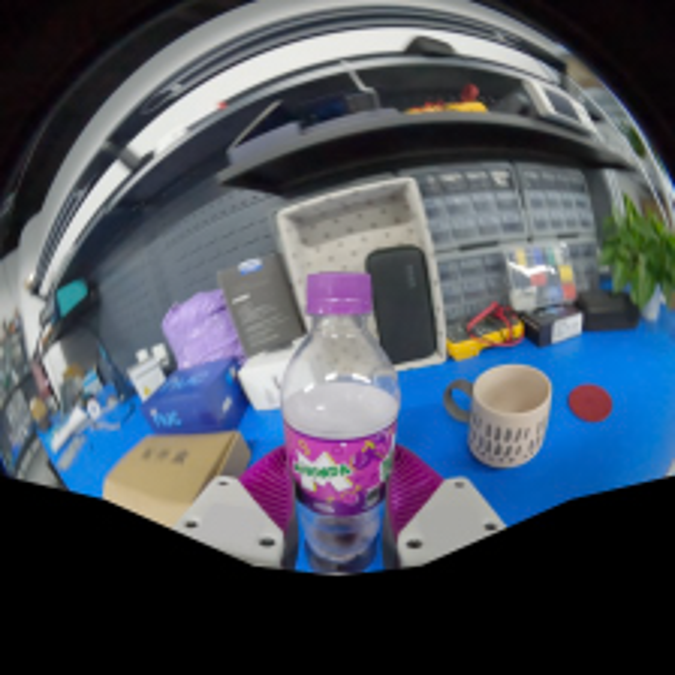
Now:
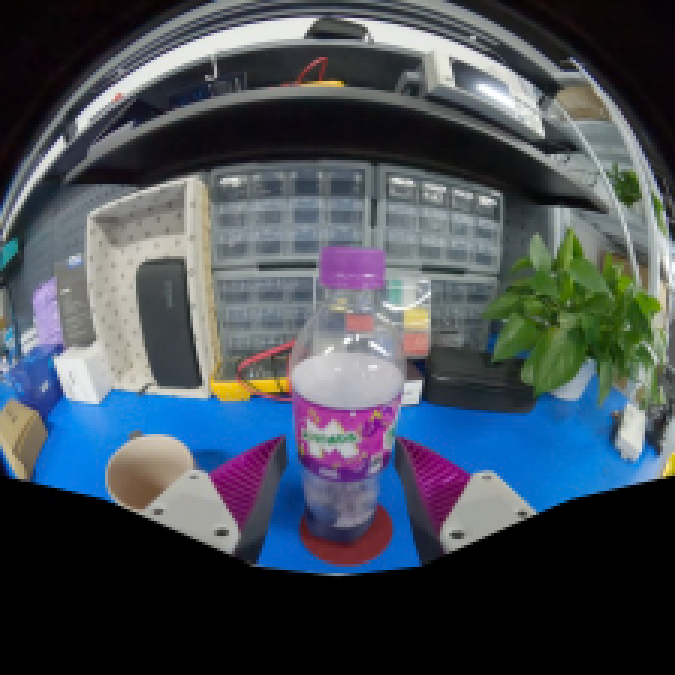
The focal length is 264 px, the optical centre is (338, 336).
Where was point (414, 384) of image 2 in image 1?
[575, 318]
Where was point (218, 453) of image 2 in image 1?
hidden
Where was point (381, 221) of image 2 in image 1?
[528, 205]
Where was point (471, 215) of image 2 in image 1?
[571, 192]
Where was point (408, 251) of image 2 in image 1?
[546, 225]
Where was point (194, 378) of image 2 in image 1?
[430, 347]
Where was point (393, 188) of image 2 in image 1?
[527, 180]
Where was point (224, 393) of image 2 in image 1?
[461, 352]
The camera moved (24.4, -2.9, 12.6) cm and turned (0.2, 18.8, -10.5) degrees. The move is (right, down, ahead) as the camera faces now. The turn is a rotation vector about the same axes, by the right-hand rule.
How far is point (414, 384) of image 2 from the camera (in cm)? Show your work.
In image 1: (575, 318)
Lens distortion: too large to triangulate
Depth by eye ~ 38.1 cm
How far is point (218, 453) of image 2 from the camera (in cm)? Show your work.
In image 1: hidden, so can't triangulate
Depth by eye ~ 28.6 cm
